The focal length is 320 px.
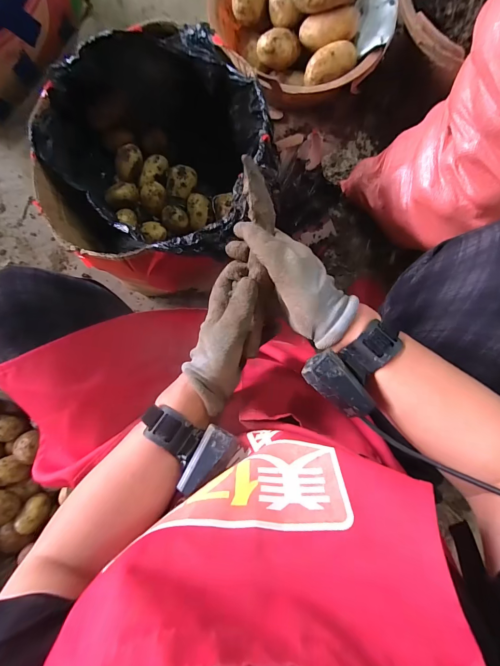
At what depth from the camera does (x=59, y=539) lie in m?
0.282

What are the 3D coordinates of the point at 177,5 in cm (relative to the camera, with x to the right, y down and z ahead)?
(-19.4, -87.6, 86.4)

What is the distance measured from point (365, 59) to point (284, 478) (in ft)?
2.734

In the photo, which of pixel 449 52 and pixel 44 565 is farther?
pixel 449 52

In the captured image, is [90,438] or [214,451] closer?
[214,451]

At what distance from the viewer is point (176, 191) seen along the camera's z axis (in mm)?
768

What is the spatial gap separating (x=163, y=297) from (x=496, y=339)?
26.49 inches

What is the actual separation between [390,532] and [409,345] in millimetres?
158

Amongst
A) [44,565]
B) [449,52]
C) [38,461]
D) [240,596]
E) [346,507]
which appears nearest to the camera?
[240,596]

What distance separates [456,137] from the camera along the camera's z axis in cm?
49.9

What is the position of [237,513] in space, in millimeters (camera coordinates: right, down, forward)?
(-9, 131, 233)

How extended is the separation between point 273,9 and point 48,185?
0.608 m

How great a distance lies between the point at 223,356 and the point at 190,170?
61.9cm

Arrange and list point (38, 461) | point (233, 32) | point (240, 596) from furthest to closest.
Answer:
point (233, 32)
point (38, 461)
point (240, 596)

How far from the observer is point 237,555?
8.09 inches

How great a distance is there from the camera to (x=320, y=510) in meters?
0.237

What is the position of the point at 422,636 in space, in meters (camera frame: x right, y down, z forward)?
(0.089, 0.156, 0.166)

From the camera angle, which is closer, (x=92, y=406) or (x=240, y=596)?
(x=240, y=596)

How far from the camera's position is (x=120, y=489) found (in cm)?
30.6

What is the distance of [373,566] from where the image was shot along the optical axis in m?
0.201

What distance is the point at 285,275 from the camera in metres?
0.306

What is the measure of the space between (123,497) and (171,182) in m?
0.699

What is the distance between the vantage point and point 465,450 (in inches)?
10.90
